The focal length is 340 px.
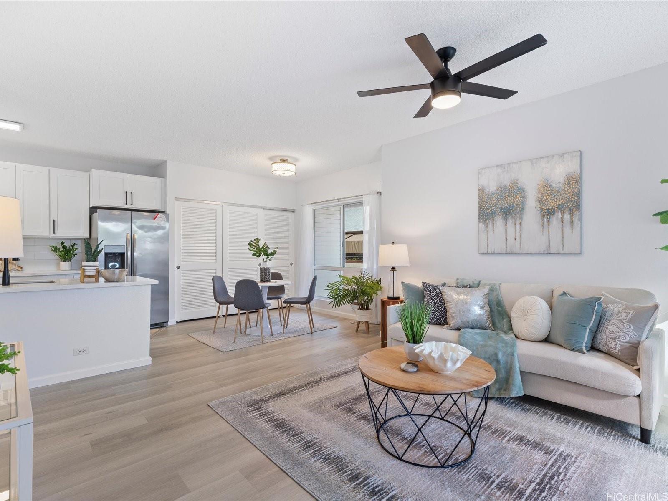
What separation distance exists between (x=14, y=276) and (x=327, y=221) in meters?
4.71

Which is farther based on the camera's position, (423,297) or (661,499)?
(423,297)

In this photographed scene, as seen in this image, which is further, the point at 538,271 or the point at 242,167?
the point at 242,167

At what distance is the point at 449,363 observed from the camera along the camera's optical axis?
1.92m

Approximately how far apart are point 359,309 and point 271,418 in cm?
272

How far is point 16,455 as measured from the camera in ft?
3.57

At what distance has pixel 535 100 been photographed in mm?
3369

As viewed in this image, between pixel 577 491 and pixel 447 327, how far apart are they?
63.6 inches

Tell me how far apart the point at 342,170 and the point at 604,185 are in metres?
3.93

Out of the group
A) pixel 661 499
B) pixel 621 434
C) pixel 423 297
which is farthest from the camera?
pixel 423 297

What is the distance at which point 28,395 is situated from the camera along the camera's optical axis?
4.18ft

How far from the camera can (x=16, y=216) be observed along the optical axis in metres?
2.08

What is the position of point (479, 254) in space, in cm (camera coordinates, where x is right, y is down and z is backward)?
(160, 5, -379)

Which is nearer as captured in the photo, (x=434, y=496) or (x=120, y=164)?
(x=434, y=496)

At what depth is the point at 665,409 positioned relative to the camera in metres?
2.58

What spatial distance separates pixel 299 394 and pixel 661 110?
12.1 ft

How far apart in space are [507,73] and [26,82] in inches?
159

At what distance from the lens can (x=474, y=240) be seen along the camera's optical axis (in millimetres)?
3836

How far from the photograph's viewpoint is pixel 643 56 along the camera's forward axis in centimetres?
261

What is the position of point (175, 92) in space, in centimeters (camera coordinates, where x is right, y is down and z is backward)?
(-144, -143, -311)

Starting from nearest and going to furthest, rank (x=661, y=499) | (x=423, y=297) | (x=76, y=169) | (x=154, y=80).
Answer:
(x=661, y=499)
(x=154, y=80)
(x=423, y=297)
(x=76, y=169)

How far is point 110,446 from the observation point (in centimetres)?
209

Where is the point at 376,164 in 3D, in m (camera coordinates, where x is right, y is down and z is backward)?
(0.69, -1.39, -5.58)
